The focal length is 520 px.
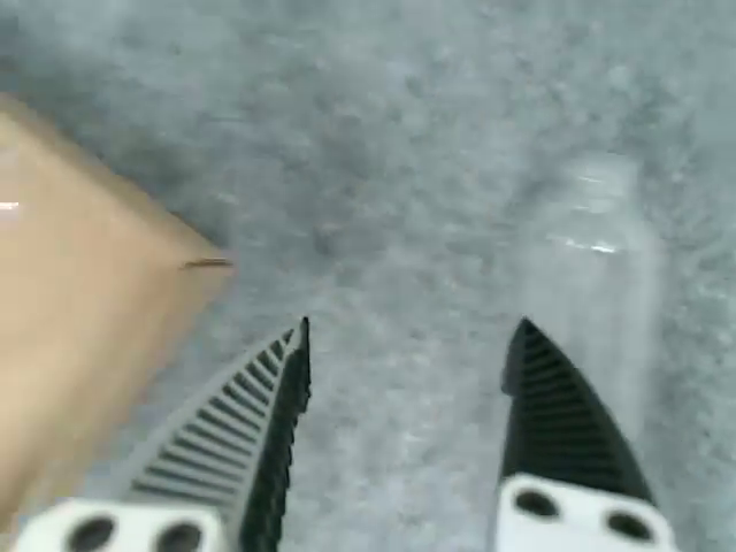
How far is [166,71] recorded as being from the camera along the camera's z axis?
17.4 cm

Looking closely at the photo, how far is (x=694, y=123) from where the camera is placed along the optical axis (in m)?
0.182

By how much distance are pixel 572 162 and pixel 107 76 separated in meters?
0.160

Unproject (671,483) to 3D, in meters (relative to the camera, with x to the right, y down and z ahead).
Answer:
(0.107, 0.072, 0.182)

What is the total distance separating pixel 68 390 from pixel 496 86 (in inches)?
6.91

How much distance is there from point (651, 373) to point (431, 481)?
85 millimetres

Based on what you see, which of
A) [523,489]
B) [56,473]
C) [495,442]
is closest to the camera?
[523,489]

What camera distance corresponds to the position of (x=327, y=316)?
0.176 meters

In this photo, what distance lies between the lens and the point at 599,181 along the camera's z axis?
18.0cm

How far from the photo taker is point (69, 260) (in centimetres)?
17.2

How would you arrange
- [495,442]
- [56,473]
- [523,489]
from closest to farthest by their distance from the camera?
[523,489] < [56,473] < [495,442]

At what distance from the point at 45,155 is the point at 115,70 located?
0.060 meters

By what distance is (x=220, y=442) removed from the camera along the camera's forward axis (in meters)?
0.089

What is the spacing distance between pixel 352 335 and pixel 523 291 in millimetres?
61

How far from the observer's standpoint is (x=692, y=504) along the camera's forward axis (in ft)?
0.600

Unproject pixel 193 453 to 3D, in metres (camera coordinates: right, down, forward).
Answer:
(-0.029, 0.029, 0.086)

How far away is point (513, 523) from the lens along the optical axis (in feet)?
0.229

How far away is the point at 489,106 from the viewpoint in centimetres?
17.7

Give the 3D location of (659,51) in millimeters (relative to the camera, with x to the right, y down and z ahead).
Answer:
(102, -78, 180)

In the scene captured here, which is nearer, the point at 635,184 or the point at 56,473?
the point at 56,473

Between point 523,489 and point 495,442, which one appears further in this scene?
point 495,442

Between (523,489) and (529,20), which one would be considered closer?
(523,489)

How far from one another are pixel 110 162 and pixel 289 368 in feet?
0.354
